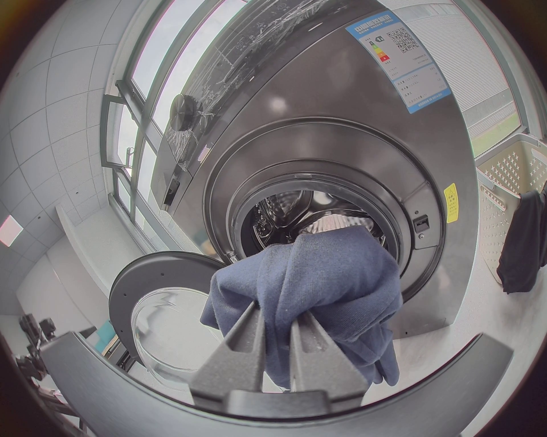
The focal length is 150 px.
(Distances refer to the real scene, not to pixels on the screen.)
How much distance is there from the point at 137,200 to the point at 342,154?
3.143 meters

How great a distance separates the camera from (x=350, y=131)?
0.431 ft

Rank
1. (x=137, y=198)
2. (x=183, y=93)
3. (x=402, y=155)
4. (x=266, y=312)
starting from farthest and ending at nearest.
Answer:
(x=137, y=198), (x=183, y=93), (x=402, y=155), (x=266, y=312)

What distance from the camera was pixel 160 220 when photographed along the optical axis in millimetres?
2092

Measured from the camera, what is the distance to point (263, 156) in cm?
18.9

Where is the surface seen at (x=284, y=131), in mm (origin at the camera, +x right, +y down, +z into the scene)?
(12, -102, 158)

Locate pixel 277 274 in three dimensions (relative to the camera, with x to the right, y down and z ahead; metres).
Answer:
(0.002, 0.030, 0.075)

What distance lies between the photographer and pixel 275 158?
7.33 inches

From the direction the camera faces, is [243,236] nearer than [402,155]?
No

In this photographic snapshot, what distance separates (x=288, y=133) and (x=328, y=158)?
2.18 inches

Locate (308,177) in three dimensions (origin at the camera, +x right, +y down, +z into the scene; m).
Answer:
(0.043, -0.051, 0.177)

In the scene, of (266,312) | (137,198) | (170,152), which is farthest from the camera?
(137,198)

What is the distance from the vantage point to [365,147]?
13.5cm

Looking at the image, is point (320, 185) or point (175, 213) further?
point (175, 213)

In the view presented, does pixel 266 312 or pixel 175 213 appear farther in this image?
pixel 175 213

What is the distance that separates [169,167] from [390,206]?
0.378 metres

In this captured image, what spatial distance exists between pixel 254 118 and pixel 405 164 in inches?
7.17

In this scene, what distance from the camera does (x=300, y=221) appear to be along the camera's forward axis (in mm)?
575

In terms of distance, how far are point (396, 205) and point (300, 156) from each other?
136mm

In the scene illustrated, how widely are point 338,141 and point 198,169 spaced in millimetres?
221

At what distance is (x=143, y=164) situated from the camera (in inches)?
61.64

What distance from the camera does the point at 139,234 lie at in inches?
107.99

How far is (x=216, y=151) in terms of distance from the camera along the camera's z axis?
0.662 ft
